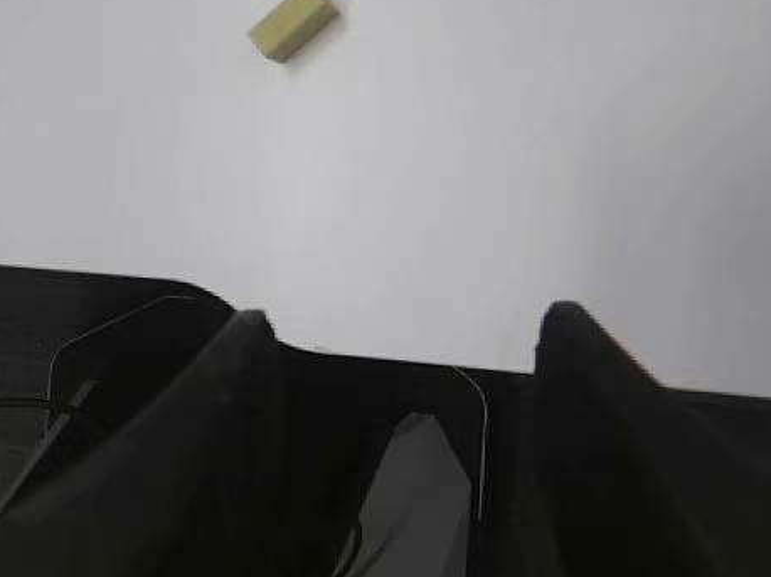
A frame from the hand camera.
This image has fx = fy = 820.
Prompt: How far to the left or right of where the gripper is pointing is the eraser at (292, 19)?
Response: left 3.9 cm

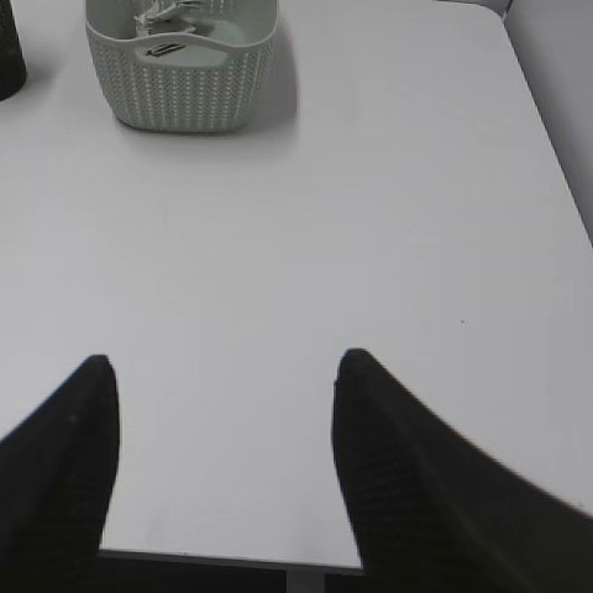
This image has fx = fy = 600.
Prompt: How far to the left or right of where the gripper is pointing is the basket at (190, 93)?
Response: left 2.3 cm

